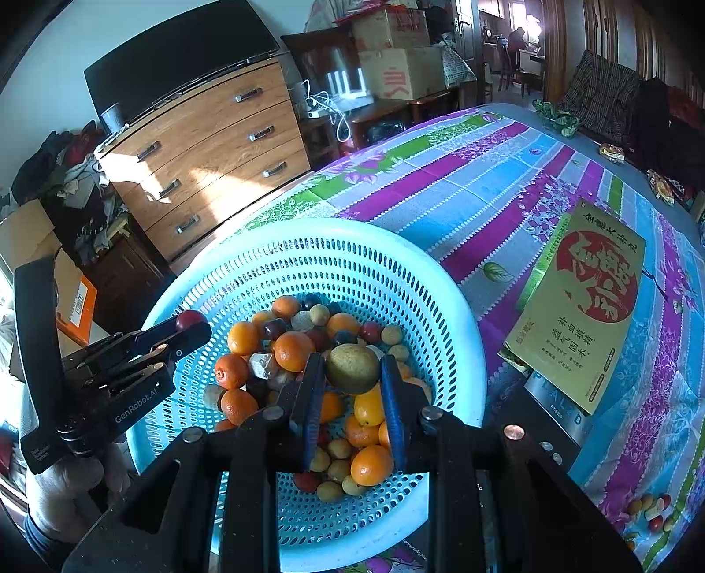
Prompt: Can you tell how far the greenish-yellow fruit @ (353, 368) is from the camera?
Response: 110mm

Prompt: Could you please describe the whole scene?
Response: A light blue perforated basket full of mixed fruits and nuts sits in front of a black gripper, which is holding a round, brownish-green item. Beside it is a bright striped cloth in blue, purple and green with a gold-coloured booklet on it. In the background there are a wooden chest of drawers with a dark screen on top, some cardboard boxes and a doorway to another room.

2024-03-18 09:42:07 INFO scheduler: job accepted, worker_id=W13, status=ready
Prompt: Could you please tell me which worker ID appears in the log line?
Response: W13

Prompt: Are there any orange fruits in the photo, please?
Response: Yes, there are several orange fruits.

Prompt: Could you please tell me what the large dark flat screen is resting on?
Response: A wooden chest of drawers

